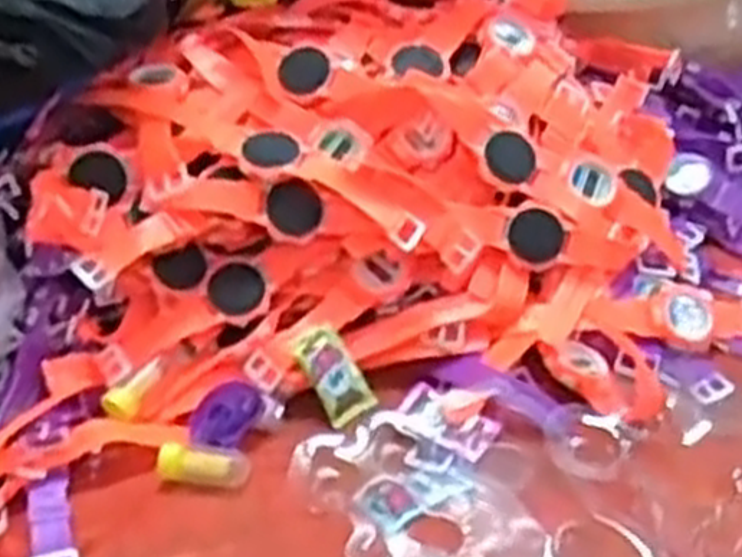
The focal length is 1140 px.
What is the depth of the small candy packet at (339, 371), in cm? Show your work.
Opposite edges: (307, 330), (359, 419)
Physical size ≈ 5.6 cm
Size in pixels = sqrt((359 - 307)^2 + (419 - 330)^2) = 103 px
Distance = focal length * physical size / size in pixels = 1140 * 5.6 / 103 = 62.0 cm
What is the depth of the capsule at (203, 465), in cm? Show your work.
Opposite edges: (156, 460), (249, 474)
Physical size ≈ 4.8 cm
Size in pixels = sqrt((249 - 156)^2 + (474 - 460)^2) = 94 px
Distance = focal length * physical size / size in pixels = 1140 * 4.8 / 94 = 58.2 cm
